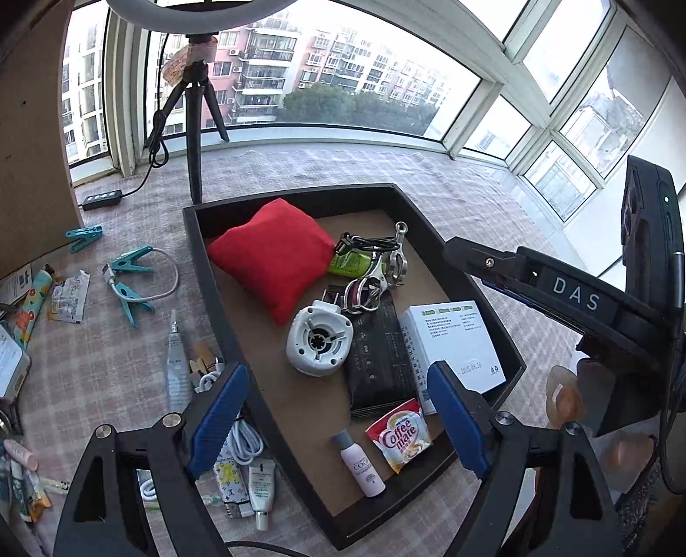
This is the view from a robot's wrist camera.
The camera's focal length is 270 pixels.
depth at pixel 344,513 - 17 centimeters
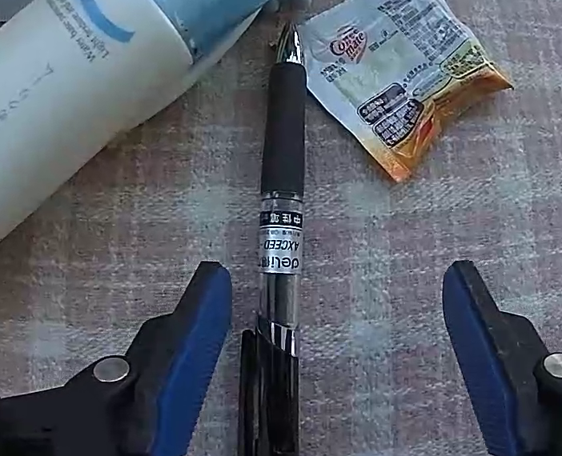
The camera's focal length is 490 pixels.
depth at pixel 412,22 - 14 centimeters
